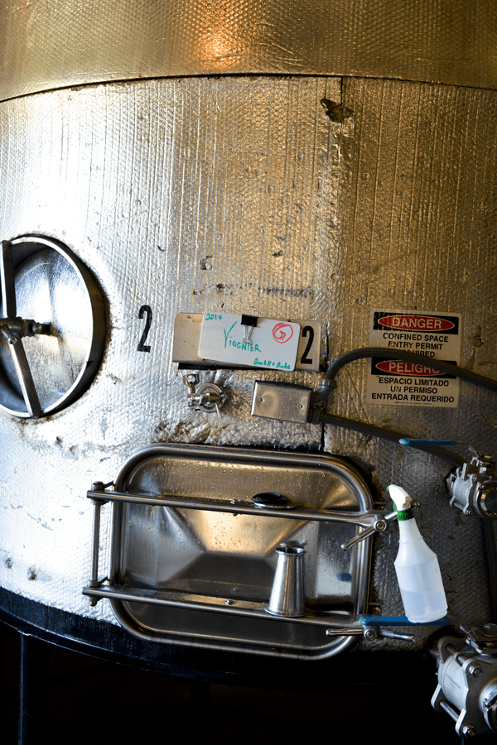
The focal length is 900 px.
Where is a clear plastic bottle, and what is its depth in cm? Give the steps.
Pixel: (417, 567)
Endpoints: (397, 486), (428, 622)
Apparent size = √((428 - 397)² + (622 - 486)²) = 139 px
Physical size ≈ 27.4 cm
Depth = focal length × physical size / apparent size = 900 × 27.4 / 139 = 177.4 cm
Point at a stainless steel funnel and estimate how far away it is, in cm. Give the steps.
Pixel: (288, 583)
Endpoints: (286, 615), (291, 545)
Apparent size = √((291 - 286)² + (615 - 545)²) = 70 px
Physical size ≈ 14.1 cm
Depth = focal length × physical size / apparent size = 900 × 14.1 / 70 = 181.3 cm
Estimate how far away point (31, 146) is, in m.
2.079
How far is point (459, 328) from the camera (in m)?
1.870
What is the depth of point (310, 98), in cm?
185.9
